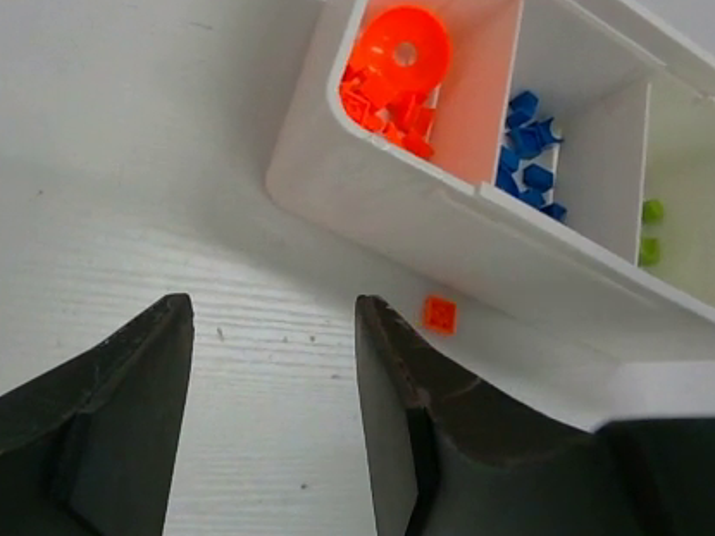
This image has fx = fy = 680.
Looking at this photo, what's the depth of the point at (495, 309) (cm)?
I'd say 36.2 cm.
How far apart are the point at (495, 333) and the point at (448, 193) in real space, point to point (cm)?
The distance is about 12.8 cm.
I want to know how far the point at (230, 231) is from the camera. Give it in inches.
About 11.7 in from the camera.
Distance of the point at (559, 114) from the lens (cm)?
The point at (559, 114) sits about 40.0 cm away.
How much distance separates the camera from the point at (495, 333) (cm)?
Roughly 35.8 cm from the viewpoint.
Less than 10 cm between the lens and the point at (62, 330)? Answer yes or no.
No.
